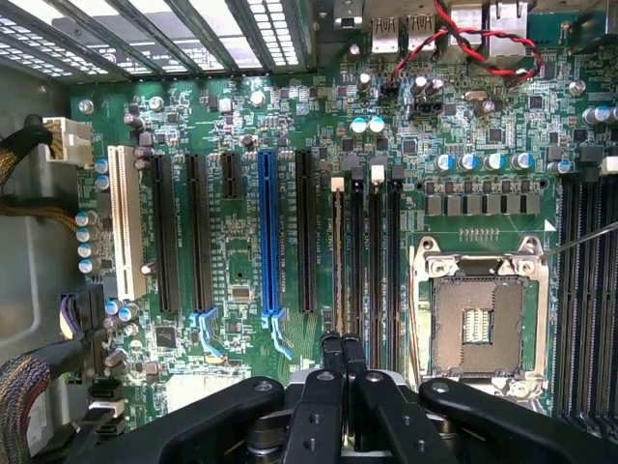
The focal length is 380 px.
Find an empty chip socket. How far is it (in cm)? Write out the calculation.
Location: (478, 323)
Endpoints: (477, 277), (477, 375)
Size in pixels = 375 - 277 = 98 px
Actual size ~ 5.6 cm
Distance = focal length * actual size / size in pixels = 380 * 5.6 / 98 = 21.7 cm
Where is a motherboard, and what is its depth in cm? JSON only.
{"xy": [240, 193], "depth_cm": 21.4}
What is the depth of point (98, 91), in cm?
21.6
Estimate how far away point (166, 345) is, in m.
0.229
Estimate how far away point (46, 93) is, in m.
0.210
